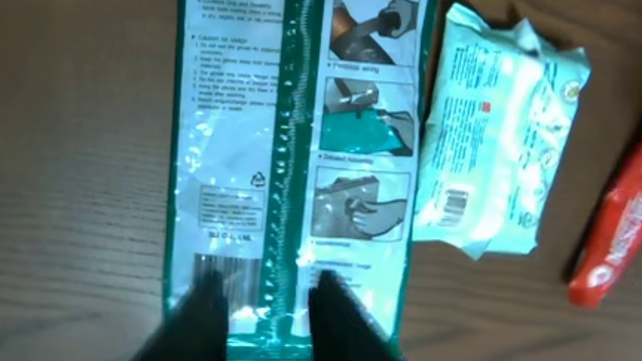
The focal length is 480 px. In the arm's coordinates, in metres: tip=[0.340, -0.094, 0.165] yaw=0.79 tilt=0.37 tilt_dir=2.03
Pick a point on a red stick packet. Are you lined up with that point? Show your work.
Red stick packet: pixel (635, 199)
Where the gripper would land: (224, 156)
Error right in the picture ≈ 0.242 m
Error up in the picture ≈ -0.028 m
Picture right, in the arm's axes = (cos(yaw), sin(yaw)) = (cos(0.79), sin(0.79)) = (0.704, 0.710)
Picture up, in the arm's axes = (-sin(yaw), cos(yaw)) = (-0.710, 0.704)
Move = error right × picture right + error up × picture up = 0.242 × (0.704, 0.710) + (-0.028) × (-0.710, 0.704) = (0.190, 0.152) m
New position = tip + move = (0.340, -0.094) + (0.190, 0.152) = (0.530, 0.058) m
Length of the move = √(0.190² + 0.152²) = 0.243 m
Lined up (within 0.02 m)? 0.243 ≥ 0.02, so no
